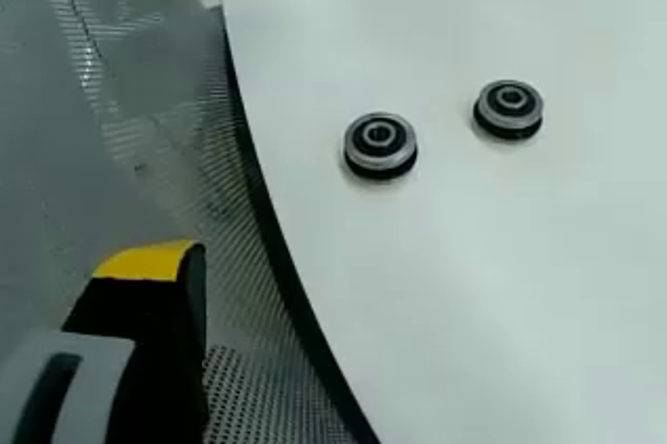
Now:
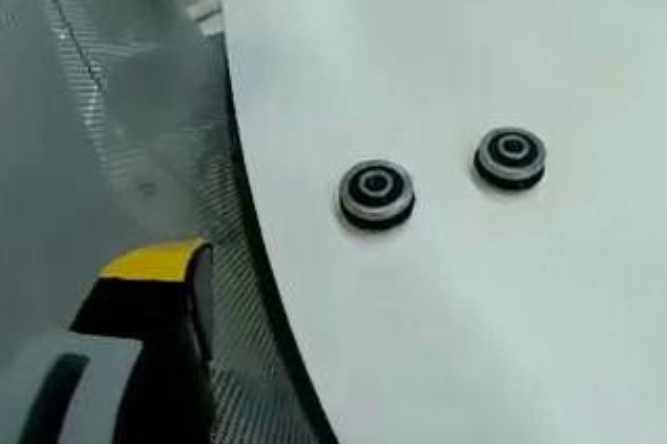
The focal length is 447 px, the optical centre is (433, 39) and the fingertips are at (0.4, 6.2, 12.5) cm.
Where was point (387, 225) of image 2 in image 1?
[390, 175]
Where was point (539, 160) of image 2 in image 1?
[537, 111]
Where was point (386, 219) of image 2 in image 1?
[389, 169]
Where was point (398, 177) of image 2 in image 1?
[401, 128]
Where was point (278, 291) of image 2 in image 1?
[287, 247]
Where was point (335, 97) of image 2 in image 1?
[335, 56]
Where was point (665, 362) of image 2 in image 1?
out of view
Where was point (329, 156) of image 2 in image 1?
[331, 110]
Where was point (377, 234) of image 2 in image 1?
[381, 184]
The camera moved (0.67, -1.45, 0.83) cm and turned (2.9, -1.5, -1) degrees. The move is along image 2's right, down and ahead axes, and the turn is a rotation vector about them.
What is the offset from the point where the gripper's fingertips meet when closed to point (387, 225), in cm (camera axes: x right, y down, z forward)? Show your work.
Same point in image 1: (390, 175)
Lens distortion: too large to triangulate
Depth by eye ≈ 23.4 cm
Right of the camera ≈ -2.6 cm
Down from the camera ≈ 10.4 cm
Offset = (right, down, depth) − fingertips = (-2.6, 10.4, 23.4) − (0.4, 6.2, 12.5) = (-3.0, 4.2, 10.9) cm
Between the fingers? no
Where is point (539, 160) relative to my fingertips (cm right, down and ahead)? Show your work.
Same point in image 1: (537, 111)
Lens distortion: too large to triangulate
Depth by eye ≈ 26.2 cm
Right of the camera ≈ 6.5 cm
Down from the camera ≈ 7.4 cm
Offset = (right, down, depth) − fingertips = (6.5, 7.4, 26.2) − (0.4, 6.2, 12.5) = (6.1, 1.2, 13.7) cm
Between the fingers? no
